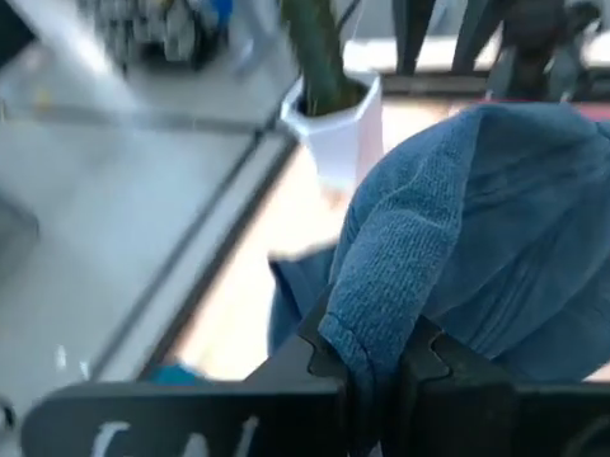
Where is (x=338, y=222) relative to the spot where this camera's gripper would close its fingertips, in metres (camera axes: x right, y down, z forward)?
(0.038, -0.029, 0.517)

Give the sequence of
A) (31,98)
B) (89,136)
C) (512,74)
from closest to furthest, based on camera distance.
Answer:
1. (512,74)
2. (89,136)
3. (31,98)

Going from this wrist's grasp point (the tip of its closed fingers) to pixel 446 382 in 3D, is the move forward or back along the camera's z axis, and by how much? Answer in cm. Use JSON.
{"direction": "back", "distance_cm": 5.2}

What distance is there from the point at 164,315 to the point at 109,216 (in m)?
0.871

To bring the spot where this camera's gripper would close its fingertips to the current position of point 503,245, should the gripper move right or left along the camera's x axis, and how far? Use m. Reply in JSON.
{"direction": "right", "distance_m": 0.049}

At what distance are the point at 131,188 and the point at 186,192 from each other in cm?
41.7

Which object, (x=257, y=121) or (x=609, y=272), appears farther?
(x=257, y=121)

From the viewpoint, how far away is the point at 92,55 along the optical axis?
155.59 inches

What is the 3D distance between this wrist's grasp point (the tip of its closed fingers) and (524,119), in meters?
0.073

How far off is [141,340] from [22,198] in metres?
1.704

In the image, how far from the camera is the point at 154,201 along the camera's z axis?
90.63 inches

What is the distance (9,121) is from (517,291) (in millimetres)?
4477

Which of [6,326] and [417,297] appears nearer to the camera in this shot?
[417,297]

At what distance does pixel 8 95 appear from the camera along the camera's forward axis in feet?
13.233

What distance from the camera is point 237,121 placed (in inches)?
99.75

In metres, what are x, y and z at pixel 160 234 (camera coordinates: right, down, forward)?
(-0.727, 0.029, 2.105)

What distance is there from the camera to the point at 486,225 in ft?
0.416

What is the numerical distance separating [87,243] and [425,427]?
2500mm

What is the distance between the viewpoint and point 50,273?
7.198ft

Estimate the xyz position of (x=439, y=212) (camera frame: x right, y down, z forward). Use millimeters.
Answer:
(30, -4, 91)

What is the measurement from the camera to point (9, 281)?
2.263 meters

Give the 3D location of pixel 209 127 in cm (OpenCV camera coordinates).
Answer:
(-59.5, -63.0, 259.2)

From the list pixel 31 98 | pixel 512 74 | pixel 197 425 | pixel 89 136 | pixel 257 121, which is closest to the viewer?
pixel 197 425

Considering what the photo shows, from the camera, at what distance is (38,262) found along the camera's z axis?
90.06 inches

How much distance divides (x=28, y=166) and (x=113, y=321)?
72.48 inches

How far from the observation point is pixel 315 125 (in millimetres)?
553

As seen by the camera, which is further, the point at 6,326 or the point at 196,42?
the point at 196,42
